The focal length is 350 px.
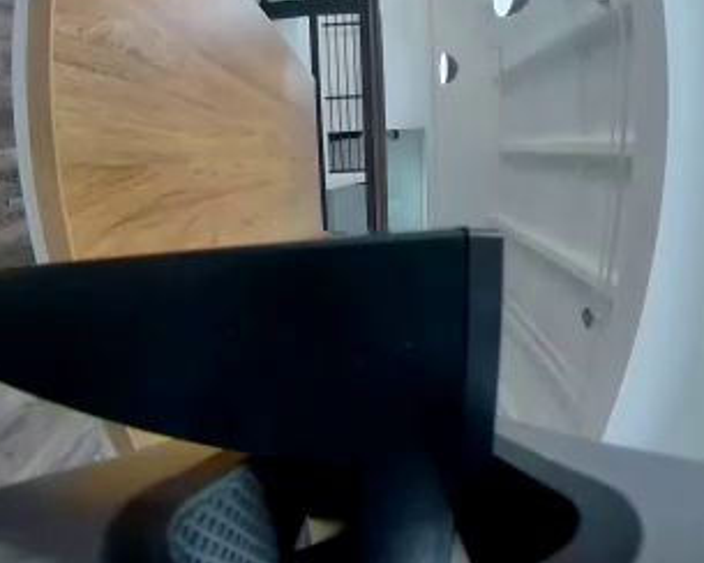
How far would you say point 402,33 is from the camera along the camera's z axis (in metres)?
4.89

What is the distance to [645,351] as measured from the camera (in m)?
1.46

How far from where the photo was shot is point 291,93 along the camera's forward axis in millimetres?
745

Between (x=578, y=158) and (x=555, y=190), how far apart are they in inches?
26.03

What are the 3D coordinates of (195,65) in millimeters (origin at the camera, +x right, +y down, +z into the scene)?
(-180, -239, 329)

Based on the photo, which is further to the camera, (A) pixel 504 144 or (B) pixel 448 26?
(A) pixel 504 144

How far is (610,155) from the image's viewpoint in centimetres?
304.1

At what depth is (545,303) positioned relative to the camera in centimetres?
441.7

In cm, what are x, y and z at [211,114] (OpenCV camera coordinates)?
(-17.6, -20.4, 38.3)

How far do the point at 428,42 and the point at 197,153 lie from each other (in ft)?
20.23

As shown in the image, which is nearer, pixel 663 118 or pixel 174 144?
pixel 174 144

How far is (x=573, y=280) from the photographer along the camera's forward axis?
3.75 metres

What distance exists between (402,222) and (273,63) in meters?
6.00

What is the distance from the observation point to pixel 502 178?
5.79 metres

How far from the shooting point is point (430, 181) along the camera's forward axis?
19.197 ft

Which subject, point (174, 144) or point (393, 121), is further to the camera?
point (393, 121)

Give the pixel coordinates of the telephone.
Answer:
(236, 328)

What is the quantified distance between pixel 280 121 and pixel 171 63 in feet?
1.34
